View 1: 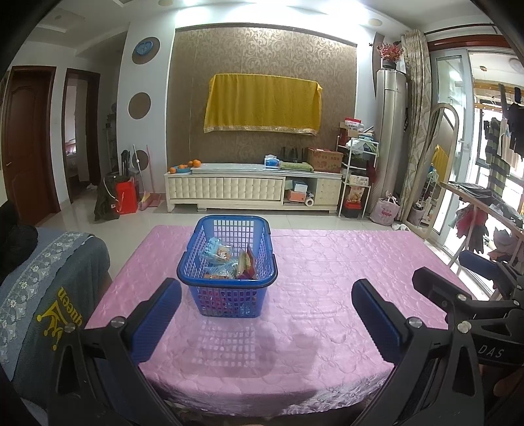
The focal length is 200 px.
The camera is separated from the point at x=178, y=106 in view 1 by 5.7 feet.
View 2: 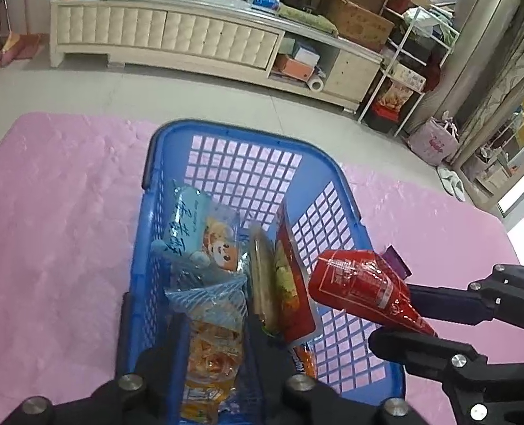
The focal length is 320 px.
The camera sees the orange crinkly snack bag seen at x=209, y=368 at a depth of 0.7 feet.
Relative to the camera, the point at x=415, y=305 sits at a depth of 0.5 feet.
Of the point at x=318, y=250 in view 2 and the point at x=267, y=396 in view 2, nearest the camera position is the point at x=267, y=396 in view 2.
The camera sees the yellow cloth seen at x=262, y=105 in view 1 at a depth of 5.8 feet.
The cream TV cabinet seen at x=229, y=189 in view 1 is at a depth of 6.0 feet.
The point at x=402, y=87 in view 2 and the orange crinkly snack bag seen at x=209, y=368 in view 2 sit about 6.1 feet from each other.
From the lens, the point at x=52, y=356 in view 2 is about 0.7 feet away.
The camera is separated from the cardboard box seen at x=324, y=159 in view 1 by 6.1 feet.
